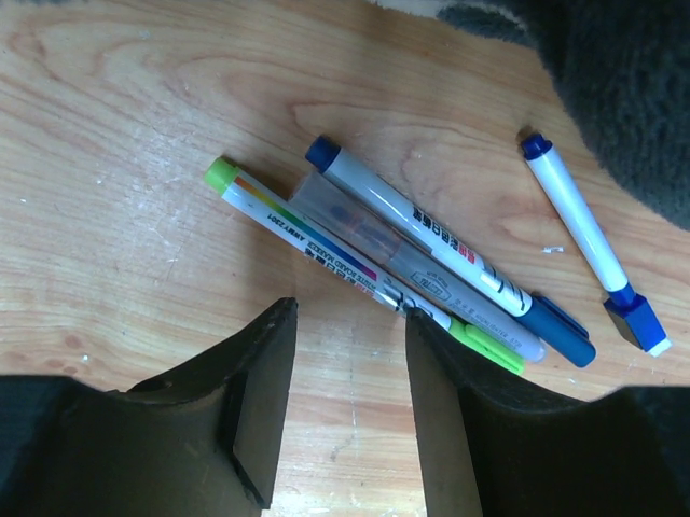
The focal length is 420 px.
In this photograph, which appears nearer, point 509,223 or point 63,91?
point 63,91

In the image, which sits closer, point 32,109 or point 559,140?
point 32,109

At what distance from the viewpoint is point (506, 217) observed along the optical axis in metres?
0.156

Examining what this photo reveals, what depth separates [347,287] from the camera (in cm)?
15.5

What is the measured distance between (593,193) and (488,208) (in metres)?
0.043

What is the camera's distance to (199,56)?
4.84 inches

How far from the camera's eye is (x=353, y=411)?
174 millimetres

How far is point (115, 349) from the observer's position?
0.148 meters

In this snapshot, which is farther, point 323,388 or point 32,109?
point 323,388

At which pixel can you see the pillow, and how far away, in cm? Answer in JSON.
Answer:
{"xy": [647, 108], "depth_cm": 4.3}

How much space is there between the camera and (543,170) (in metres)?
0.144

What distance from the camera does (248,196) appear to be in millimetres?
131

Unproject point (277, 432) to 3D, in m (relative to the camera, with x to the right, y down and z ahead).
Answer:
(-0.021, 0.049, 0.121)

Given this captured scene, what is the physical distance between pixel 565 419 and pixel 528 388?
0.129 ft

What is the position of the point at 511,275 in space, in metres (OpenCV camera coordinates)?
(0.063, 0.005, 0.165)

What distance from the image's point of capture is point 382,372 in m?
0.170

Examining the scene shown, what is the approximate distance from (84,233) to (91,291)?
2.0cm
